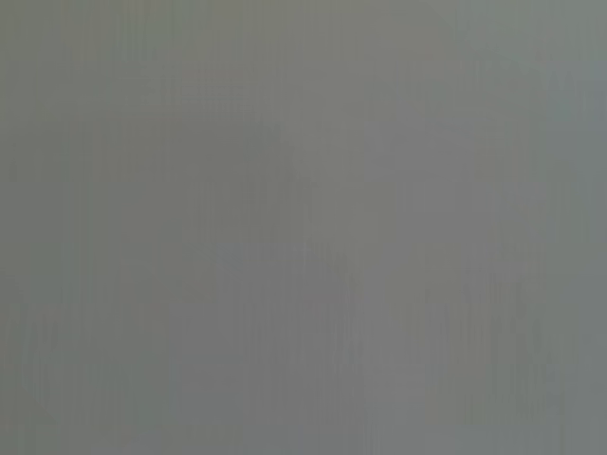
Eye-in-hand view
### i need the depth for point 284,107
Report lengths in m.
0.332

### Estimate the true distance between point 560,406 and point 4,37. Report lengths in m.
0.380

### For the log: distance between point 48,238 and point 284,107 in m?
0.151

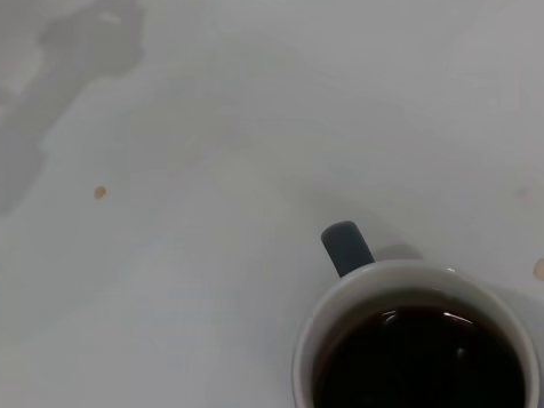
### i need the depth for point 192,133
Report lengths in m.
0.408

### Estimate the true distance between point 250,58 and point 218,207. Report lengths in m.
0.104

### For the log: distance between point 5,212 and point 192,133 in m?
0.124

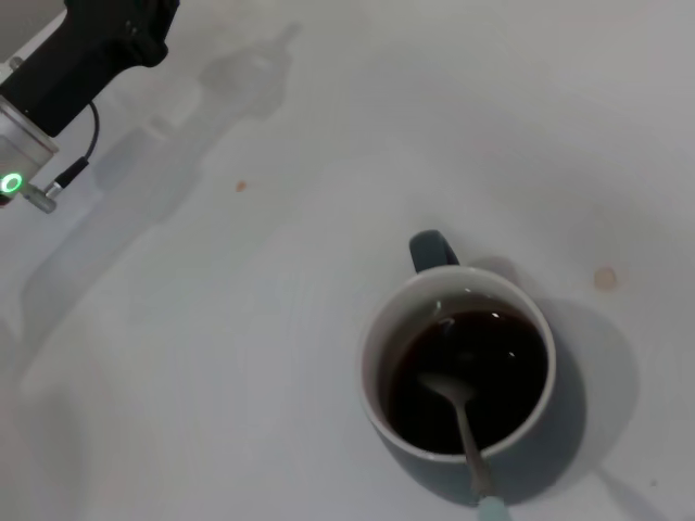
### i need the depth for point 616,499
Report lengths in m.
0.285

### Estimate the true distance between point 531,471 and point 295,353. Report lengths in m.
0.142

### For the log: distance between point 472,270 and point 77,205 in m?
0.343

